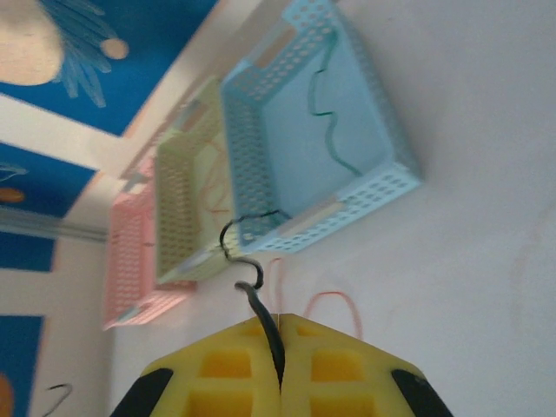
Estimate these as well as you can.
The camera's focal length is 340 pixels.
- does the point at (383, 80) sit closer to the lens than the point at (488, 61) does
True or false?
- False.
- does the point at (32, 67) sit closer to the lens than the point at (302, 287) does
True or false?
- False.
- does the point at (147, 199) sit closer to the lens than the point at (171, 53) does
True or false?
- False.
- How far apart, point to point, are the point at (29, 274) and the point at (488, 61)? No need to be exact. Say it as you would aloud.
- One hundred centimetres.
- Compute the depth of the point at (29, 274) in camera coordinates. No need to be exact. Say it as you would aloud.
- Eighty-three centimetres.
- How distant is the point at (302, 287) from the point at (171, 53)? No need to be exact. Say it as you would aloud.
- Forty-four centimetres.
